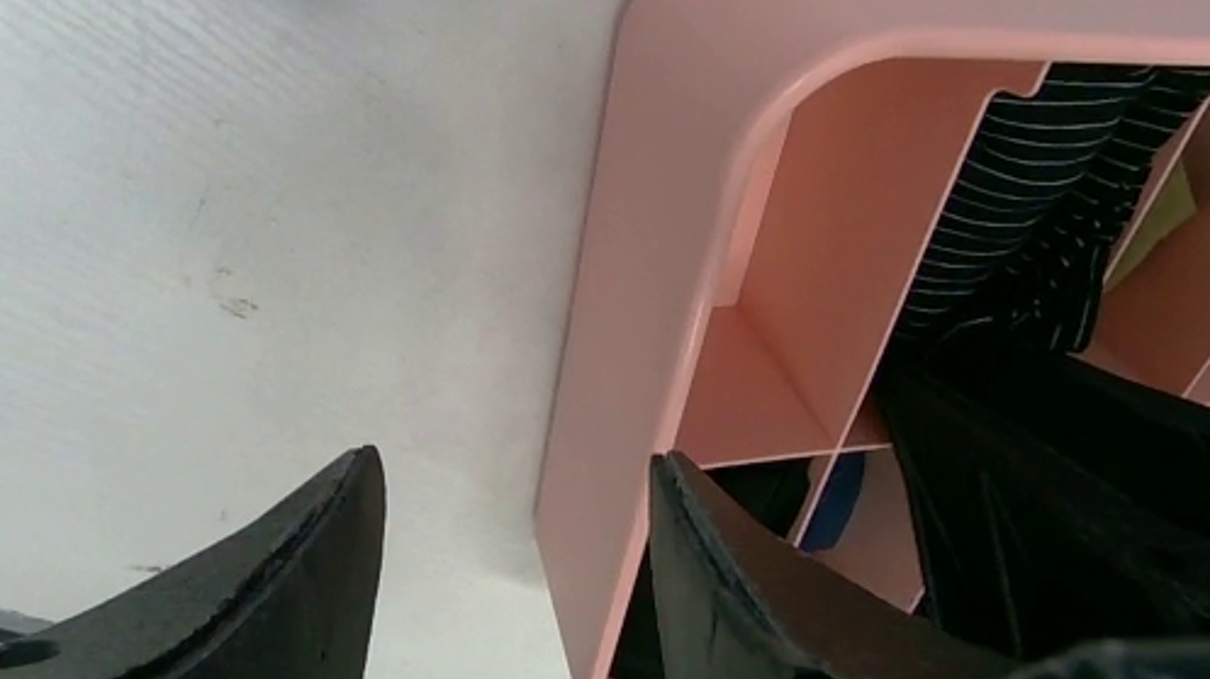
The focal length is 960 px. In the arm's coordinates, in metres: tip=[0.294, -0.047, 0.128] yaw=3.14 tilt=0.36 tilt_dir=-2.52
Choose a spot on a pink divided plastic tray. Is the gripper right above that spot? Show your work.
Pink divided plastic tray: pixel (797, 96)
Where the gripper would land: (401, 146)
Gap right in the image: about 0.057 m
Gap up in the image: about 0.042 m
Image right, in the arm's axes = (cos(yaw), sin(yaw)) = (cos(3.14), sin(3.14)) = (-1.000, 0.002)
Image up, in the arm's axes = (-sin(yaw), cos(yaw)) = (-0.002, -1.000)
Move = gap right * image right + gap up * image up = 0.057 * (-1.000, 0.002) + 0.042 * (-0.002, -1.000) = (-0.057, -0.042) m
Target = tip + move = (0.294, -0.047) + (-0.057, -0.042) = (0.237, -0.089) m
Distance to move = sqrt((-0.057)^2 + (-0.042)^2) = 0.071 m
Lined up (within 0.02 m)? 0.071 >= 0.02, so no
